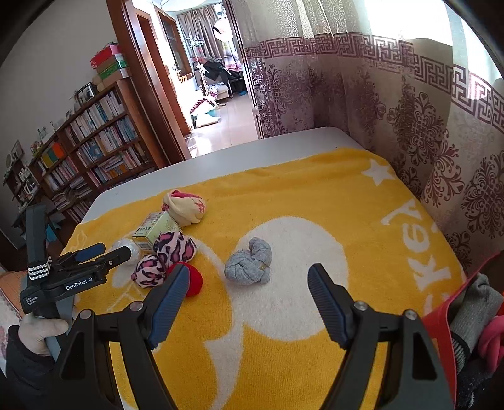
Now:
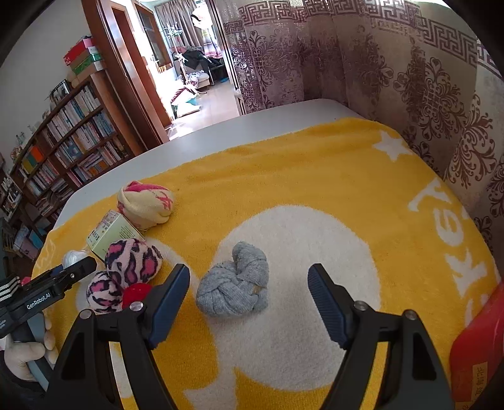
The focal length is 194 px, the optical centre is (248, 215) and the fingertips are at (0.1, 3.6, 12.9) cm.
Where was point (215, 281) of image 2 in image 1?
[238, 258]
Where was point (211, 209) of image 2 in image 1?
[233, 216]
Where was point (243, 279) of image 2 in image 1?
[255, 258]
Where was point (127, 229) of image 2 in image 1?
[170, 224]
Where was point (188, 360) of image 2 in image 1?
[211, 318]
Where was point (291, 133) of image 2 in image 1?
[298, 160]
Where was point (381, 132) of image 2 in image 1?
[371, 160]
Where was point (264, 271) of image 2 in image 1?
[269, 255]
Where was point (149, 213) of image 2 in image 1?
[188, 214]
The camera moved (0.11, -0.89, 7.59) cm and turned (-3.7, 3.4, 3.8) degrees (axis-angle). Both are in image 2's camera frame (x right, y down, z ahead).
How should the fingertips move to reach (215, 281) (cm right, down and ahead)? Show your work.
In image 1: (238, 258)
Lens distortion: small
With the camera's turn undone = (238, 258) rotated by (3.7, -3.4, -3.8) degrees = (229, 246)
Disparity in y = 246 − 281 = -35 px
Pixels from centre = 246 − 215 = 31 px
Depth = (focal length × move down − pixels from centre × move ahead) ÷ disparity = (194 × (-0.89) − 31 × 7.59) ÷ (-35) = (-172.66 − 235.29) ÷ (-35) = -407.95 ÷ (-35) = 11.7 cm
Right of the camera ≈ -2.1 cm
Down from the camera ≈ 4.2 cm
Offset = (right, down, depth) − fingertips = (-2.1, 4.2, 11.7) − (0.1, 3.6, 12.9) = (-2.2, 0.6, -1.2) cm
Would closing now pinch that exact spot? maybe
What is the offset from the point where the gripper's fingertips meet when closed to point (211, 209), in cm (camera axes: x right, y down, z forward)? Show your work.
In image 1: (233, 216)
Lens distortion: too large to triangulate
Depth by eye ≈ 20.4 cm
Right of the camera = (x − centre x) × depth ÷ focal length = (211 − 248) × 20.4 ÷ 194 = -3.9 cm
Down from the camera = (y − centre y) × depth ÷ focal length = (209 − 215) × 20.4 ÷ 194 = -0.6 cm
Offset = (right, down, depth) − fingertips = (-3.9, -0.6, 20.4) − (0.1, 3.6, 12.9) = (-4.0, -4.2, 7.5) cm
Would closing now pinch that exact spot? no
